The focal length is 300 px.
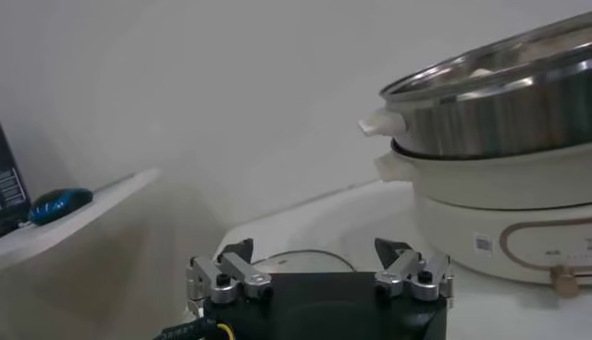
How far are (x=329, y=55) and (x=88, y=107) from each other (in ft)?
1.831

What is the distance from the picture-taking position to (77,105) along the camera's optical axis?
0.689 metres

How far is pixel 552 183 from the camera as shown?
9.93 inches

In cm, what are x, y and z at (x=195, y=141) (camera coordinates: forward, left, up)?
(70.2, 23.9, 7.2)

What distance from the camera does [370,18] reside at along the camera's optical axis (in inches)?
24.32

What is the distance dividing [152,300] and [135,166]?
37.6 cm

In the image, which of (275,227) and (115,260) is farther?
(115,260)

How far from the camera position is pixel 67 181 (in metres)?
0.738

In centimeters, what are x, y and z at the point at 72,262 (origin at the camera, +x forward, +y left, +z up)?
(79.8, 60.1, -23.9)

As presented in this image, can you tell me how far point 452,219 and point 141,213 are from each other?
2.319ft

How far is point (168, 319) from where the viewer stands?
2.738 feet

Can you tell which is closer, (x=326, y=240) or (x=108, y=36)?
(x=326, y=240)

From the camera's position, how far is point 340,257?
0.466m

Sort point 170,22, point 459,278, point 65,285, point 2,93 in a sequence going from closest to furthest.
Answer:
point 459,278 → point 170,22 → point 2,93 → point 65,285

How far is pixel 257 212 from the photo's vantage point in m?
0.747

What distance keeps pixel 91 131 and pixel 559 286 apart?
863mm

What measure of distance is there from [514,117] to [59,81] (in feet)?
2.785

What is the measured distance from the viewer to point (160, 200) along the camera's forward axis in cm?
74.5

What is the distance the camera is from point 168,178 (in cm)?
72.8

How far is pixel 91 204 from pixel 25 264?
0.569 meters

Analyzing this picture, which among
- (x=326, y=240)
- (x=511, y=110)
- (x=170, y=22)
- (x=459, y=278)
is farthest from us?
(x=170, y=22)

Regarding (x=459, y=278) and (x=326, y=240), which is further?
(x=326, y=240)

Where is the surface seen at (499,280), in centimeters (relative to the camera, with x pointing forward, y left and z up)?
(32.2, -21.4, -11.5)
